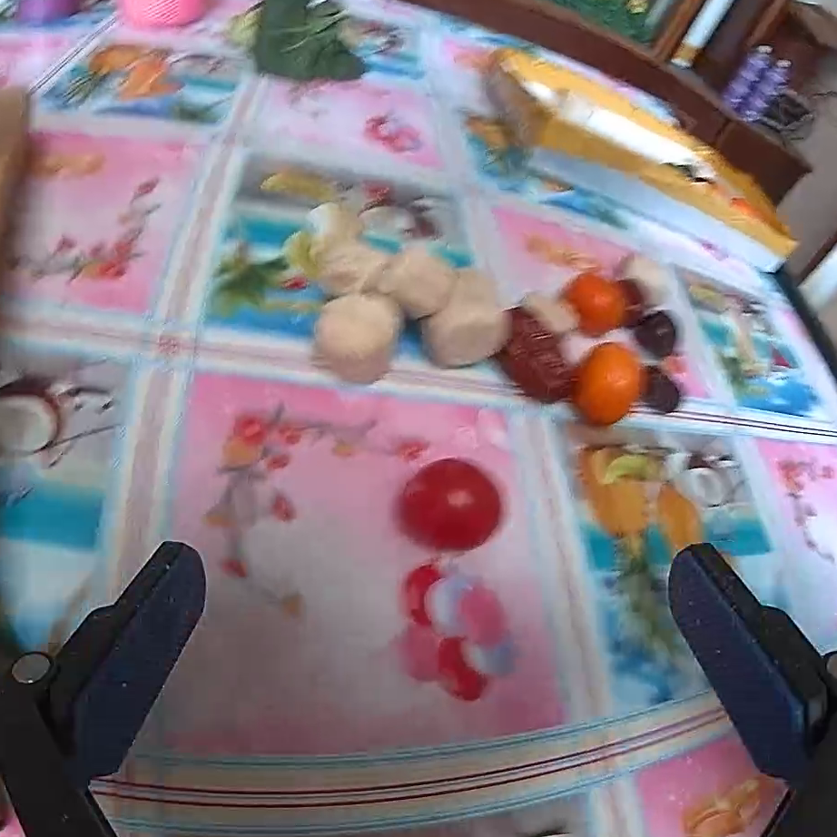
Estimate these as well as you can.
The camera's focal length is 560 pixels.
The true width of the red tomato at pixel (448,503) is 3.2 cm.
Relative to the camera, the red tomato at pixel (448,503) sits at a depth of 16.3 cm.
